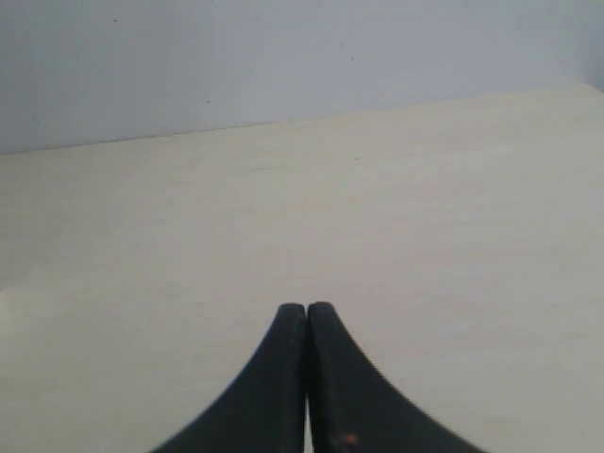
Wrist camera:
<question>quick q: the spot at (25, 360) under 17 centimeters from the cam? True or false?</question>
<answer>false</answer>
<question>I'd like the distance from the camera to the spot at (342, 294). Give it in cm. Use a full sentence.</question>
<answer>In this image, the depth of the spot at (342, 294) is roughly 37.5 centimeters.</answer>
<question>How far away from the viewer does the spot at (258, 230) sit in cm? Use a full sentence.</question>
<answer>From the viewpoint of this photo, the spot at (258, 230) is 46.1 centimeters away.</answer>
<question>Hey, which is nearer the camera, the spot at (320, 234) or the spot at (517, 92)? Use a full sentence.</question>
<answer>Checking the spot at (320, 234) against the spot at (517, 92), the one with less depth is the spot at (320, 234).</answer>
